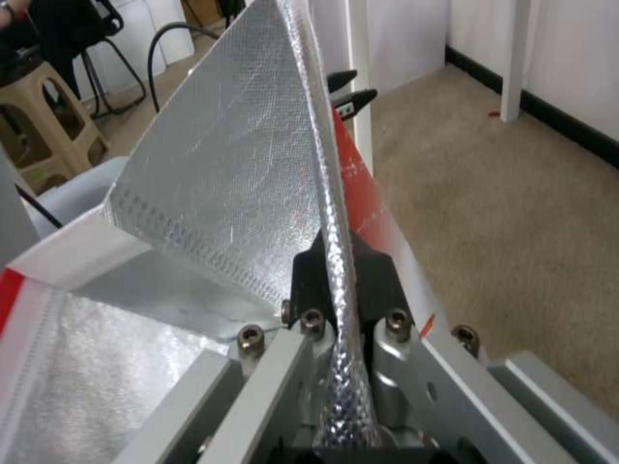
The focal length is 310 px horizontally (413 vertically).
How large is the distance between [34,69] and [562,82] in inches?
78.33

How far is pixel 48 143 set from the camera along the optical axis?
4.505ft

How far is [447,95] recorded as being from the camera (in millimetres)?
1253

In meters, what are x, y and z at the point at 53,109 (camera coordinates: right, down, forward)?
(-1.262, -0.460, 1.507)

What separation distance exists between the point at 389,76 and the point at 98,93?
2.031 meters

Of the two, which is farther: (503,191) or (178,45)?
(178,45)

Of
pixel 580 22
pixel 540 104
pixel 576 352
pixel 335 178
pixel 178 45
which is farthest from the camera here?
pixel 178 45

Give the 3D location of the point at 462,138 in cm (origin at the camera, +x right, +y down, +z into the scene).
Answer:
(51.9, -24.9, 106.8)

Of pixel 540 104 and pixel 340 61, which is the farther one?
pixel 340 61

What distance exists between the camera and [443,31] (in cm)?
134.6

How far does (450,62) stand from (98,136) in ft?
5.963

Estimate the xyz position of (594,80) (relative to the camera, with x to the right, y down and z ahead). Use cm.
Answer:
(75.5, -31.1, 82.7)

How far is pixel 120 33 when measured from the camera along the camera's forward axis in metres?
2.268

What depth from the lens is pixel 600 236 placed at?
71.8cm

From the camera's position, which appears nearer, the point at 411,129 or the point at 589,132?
the point at 589,132

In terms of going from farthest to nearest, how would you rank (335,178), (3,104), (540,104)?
(3,104) → (540,104) → (335,178)

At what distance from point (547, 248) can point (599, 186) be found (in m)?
0.233

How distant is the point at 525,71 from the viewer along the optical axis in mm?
1030

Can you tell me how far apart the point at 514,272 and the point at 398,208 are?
333mm

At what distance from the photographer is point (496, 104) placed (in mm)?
1127

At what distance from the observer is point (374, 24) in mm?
1254

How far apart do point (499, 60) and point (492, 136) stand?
0.889 feet

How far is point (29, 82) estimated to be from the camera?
1.293m
